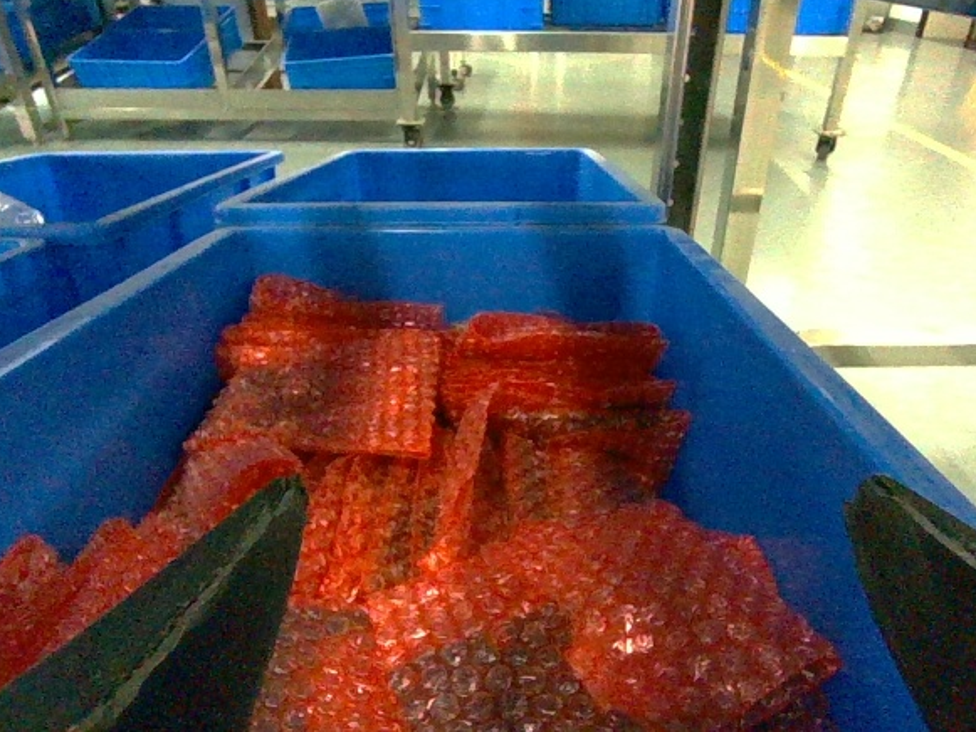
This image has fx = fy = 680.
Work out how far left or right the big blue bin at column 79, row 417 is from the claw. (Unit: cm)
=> left: 20.8 cm
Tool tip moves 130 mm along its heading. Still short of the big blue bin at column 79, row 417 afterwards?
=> yes
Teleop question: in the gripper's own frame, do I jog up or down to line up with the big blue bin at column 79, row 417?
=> down
